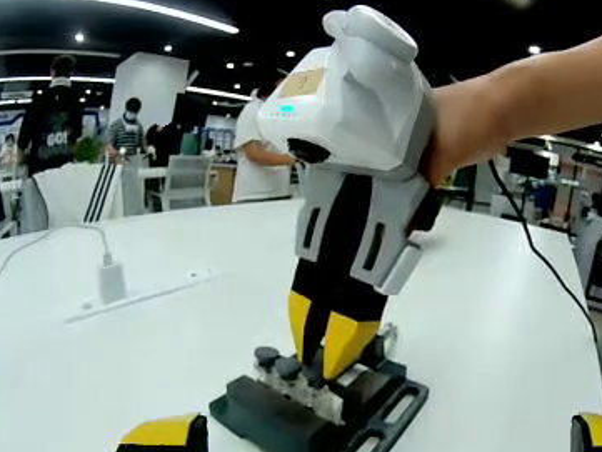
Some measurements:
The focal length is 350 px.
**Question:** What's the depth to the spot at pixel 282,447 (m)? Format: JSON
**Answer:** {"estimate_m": 0.198}

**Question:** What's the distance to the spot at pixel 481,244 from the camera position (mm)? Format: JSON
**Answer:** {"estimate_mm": 1008}

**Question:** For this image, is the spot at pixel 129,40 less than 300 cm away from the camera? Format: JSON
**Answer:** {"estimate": false}

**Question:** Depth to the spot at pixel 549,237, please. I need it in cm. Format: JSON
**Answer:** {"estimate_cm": 124.0}

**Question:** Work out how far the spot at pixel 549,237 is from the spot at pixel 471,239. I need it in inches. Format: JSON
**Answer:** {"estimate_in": 20.7}

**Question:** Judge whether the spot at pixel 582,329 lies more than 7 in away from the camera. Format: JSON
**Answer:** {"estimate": true}

